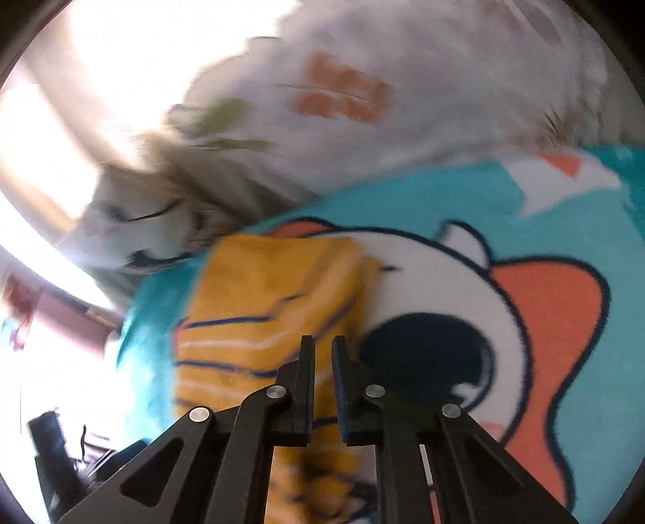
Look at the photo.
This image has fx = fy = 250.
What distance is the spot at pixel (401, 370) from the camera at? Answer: 15.0 centimetres
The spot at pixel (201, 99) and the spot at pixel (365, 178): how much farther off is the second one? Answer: 7.7 centimetres
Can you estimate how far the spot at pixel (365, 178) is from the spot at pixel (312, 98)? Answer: 10.9 centimetres
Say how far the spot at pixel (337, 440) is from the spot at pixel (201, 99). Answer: 30.5 centimetres
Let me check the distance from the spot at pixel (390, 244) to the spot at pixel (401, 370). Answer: 10.6 centimetres
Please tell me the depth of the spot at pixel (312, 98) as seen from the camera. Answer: 17.2 centimetres
